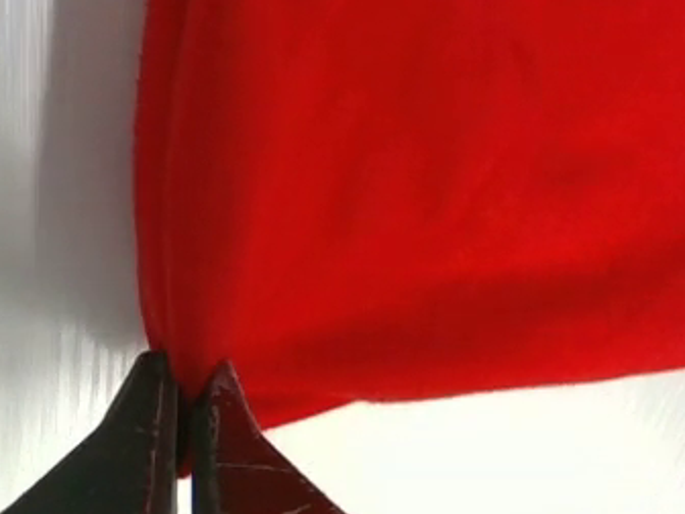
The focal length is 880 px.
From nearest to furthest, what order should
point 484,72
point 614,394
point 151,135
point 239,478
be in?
point 239,478, point 151,135, point 484,72, point 614,394

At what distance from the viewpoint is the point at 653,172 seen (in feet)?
0.638

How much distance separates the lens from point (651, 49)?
0.177 metres

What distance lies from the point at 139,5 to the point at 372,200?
0.182 ft

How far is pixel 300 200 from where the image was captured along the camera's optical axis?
148mm

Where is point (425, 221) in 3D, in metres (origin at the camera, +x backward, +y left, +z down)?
(-0.167, -0.014, -0.007)

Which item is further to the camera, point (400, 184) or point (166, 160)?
point (400, 184)

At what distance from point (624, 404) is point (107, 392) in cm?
16.1

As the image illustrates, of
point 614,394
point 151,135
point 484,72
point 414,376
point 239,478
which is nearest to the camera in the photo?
point 239,478

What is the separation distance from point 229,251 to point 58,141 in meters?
0.034

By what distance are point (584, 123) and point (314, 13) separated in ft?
0.218

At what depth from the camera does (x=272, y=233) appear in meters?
0.148

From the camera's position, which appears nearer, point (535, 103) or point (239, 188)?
point (239, 188)

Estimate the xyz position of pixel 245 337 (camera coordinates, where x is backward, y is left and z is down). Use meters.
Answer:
(-0.155, 0.018, 0.014)

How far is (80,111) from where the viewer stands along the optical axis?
0.407 ft

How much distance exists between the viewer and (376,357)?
17.8 centimetres

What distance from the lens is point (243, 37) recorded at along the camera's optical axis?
12.8cm

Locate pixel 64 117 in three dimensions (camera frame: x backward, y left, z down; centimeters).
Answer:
(-12.3, 4.0, -2.0)

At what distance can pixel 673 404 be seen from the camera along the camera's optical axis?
0.278 meters

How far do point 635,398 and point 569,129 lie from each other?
11.5 cm

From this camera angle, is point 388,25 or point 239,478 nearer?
point 239,478

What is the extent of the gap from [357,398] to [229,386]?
0.198ft

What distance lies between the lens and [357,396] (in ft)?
0.594
